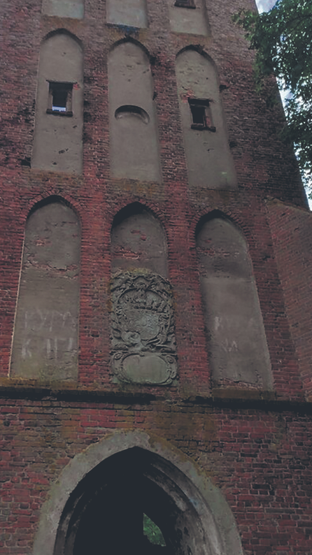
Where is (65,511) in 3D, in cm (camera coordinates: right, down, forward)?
(-94, 242, 586)

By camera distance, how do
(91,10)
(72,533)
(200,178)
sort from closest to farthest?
(72,533) < (200,178) < (91,10)

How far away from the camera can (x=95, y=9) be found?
11494 mm

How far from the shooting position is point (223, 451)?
6496 mm

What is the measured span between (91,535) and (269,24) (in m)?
9.26

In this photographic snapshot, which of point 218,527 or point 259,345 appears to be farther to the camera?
point 259,345

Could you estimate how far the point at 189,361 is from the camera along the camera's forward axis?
7.19 meters

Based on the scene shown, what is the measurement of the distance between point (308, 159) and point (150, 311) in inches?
172

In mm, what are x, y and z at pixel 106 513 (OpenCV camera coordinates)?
(-867, 4154, 10013)

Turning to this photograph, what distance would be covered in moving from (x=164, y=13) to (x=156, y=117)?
10.0 ft

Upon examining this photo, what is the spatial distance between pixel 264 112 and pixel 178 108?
5.30 feet

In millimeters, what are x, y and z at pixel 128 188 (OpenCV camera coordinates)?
(-420, -1323, 8772)

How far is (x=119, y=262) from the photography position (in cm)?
801

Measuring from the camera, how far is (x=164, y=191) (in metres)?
8.87

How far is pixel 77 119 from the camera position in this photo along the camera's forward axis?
9626 mm

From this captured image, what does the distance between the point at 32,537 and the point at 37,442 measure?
98 centimetres

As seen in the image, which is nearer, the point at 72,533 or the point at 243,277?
the point at 72,533

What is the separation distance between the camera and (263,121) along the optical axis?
10450 millimetres

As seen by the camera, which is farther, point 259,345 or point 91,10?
point 91,10

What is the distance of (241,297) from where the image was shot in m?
8.07

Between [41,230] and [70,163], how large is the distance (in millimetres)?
1382

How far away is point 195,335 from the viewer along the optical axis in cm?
744

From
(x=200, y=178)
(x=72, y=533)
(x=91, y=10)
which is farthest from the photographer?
(x=91, y=10)
